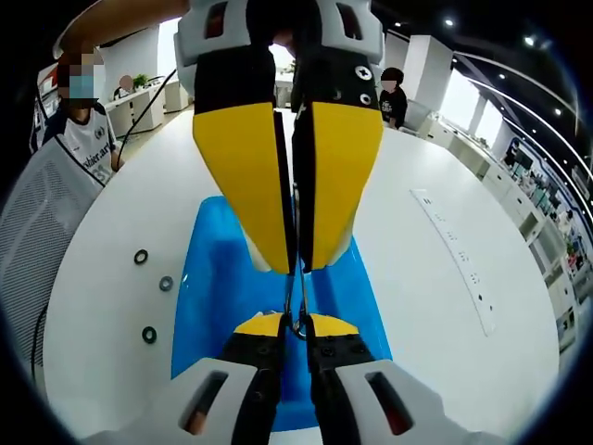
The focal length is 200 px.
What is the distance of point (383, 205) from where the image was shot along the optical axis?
0.27m

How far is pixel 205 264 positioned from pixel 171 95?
4224 millimetres

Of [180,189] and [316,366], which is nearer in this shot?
[316,366]

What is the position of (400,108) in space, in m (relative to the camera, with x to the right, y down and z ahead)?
(1.013, -1.176, 1.487)

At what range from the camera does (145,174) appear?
25.0cm

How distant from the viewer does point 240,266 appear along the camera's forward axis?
0.564 feet

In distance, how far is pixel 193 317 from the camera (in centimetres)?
10.2

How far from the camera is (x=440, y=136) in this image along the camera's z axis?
2199 mm

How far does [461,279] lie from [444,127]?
3.15 metres

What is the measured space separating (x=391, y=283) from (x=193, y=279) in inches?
7.22

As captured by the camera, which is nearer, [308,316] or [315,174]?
[315,174]

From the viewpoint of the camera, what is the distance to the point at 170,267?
0.517 feet

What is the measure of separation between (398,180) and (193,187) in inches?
14.17

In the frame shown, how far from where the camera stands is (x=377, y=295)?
0.565 ft

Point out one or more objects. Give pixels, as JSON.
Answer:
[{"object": "thin metal tweezers", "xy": [288, 293]}]

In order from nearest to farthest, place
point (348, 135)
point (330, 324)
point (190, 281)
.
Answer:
point (348, 135), point (330, 324), point (190, 281)

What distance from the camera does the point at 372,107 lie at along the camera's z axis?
4.5cm

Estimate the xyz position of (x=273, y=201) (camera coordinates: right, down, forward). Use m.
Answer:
(-0.006, -0.006, 0.049)
